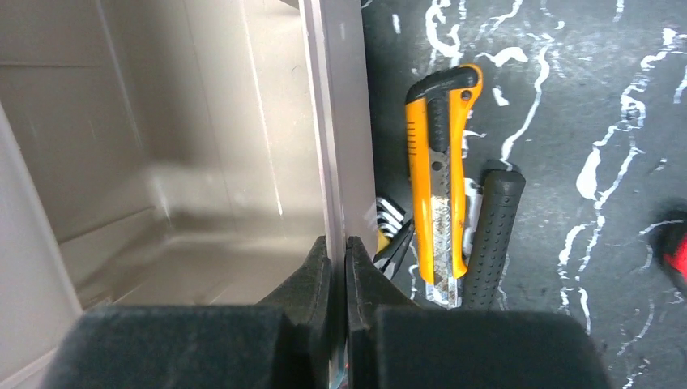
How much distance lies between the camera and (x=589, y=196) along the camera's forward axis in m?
0.191

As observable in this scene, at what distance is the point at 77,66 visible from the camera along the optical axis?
0.213 m

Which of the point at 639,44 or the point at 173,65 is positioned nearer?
the point at 639,44

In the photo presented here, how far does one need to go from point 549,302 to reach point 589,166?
0.087m

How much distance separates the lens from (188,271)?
0.805 feet

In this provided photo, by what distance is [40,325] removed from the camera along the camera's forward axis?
0.470ft

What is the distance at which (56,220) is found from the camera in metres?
0.202

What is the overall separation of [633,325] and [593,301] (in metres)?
0.025

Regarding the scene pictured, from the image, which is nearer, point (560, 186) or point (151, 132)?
point (560, 186)

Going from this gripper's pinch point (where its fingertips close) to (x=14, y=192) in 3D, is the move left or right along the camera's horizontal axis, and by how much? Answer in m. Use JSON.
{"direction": "left", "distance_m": 0.121}

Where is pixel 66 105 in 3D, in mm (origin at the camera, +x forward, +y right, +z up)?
(207, -166, 55)

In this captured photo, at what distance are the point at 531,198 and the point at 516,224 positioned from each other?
1.8 cm

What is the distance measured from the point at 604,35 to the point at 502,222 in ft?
0.348

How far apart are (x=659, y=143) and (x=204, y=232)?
0.935 ft

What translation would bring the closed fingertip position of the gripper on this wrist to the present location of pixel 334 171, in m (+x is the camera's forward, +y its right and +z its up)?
(-0.037, 0.005, 0.026)

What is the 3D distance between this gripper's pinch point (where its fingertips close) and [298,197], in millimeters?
95

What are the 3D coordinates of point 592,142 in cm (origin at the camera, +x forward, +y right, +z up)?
(18.2, 13.0, 2.9)

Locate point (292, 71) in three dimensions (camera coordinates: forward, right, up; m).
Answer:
(0.214, -0.032, 0.077)

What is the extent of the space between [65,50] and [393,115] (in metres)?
0.200

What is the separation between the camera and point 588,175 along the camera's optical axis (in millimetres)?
188

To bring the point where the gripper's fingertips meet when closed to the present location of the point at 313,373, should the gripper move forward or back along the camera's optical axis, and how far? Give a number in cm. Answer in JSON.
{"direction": "back", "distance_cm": 9.4}

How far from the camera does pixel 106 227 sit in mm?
229

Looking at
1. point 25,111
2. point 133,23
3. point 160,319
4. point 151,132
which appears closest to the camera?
point 160,319

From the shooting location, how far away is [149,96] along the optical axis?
24.2 centimetres

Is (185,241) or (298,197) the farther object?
(185,241)

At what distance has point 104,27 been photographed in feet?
0.753

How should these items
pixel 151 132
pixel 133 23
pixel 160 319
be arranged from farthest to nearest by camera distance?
1. pixel 151 132
2. pixel 133 23
3. pixel 160 319
